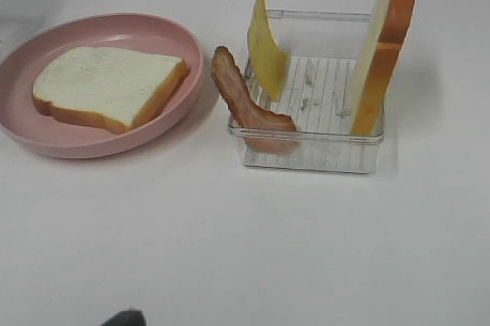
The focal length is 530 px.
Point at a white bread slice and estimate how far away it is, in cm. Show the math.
Location: (115, 89)
Edge pixels: (36, 78), (168, 98)
Size in the image = sqrt((168 - 36)**2 + (98 - 78)**2) = 134 px
Actual size ~ 13.3 cm
Depth = focal length * actual size / size in the image = 530 * 13.3 / 134 = 52.6 cm
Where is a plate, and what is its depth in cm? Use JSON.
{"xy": [150, 33], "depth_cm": 59.4}
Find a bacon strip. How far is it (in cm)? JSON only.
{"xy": [251, 118], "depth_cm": 46.0}
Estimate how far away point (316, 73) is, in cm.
57.4
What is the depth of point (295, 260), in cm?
42.2
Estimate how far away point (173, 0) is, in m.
0.67
